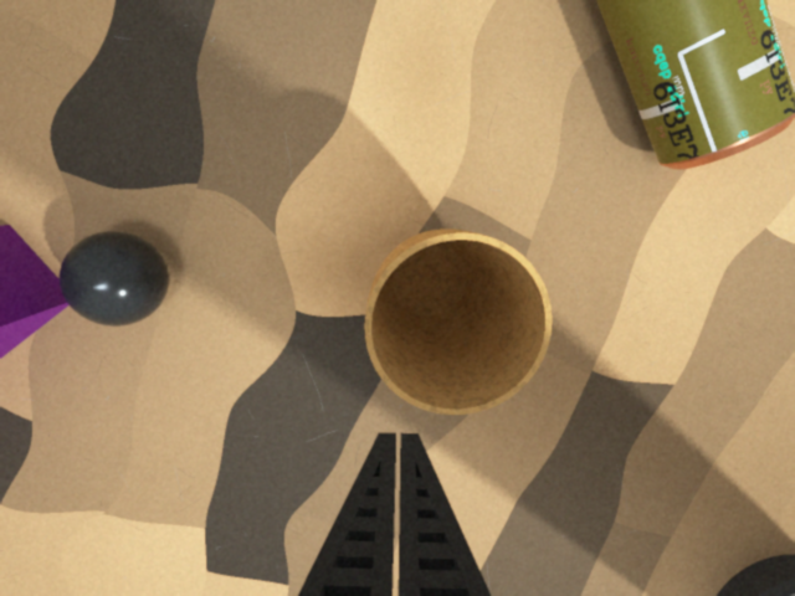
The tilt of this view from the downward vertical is 12°.
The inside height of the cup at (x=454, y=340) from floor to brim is 9 cm.
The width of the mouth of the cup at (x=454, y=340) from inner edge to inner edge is 6 cm.
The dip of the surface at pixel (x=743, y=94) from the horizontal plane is 12°.
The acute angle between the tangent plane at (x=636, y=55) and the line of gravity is 11°.
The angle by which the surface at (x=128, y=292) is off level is 38°.
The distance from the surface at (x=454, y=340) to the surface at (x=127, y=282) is 14 cm.
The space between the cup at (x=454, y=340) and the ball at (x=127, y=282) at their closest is 10 cm.
